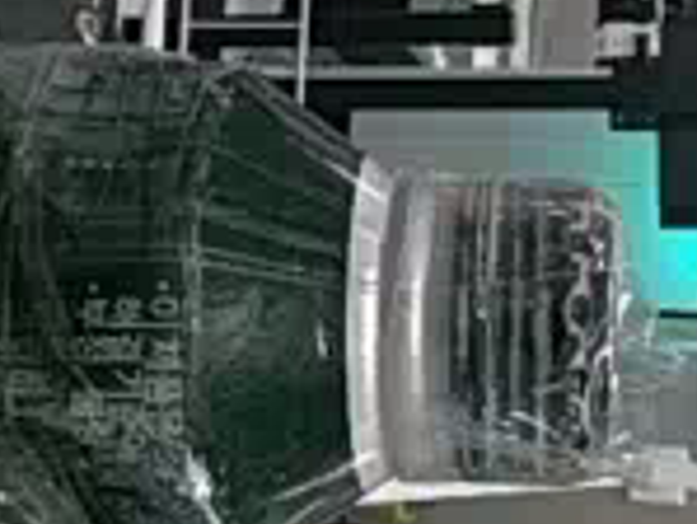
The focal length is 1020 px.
**How far away does the dark green bottle located at (30, 315) sit from the point where this was shot?**
10.7 centimetres.

**depth of point (105, 409)**
10.6 centimetres.

**Depth estimate for point (259, 339), please.**
10.6 centimetres.

**How far does point (114, 301) lie from the point of view of this shot?**
10.4 centimetres.

**How far away does point (25, 329) sit from the point where this was shot?**
10.7 centimetres.

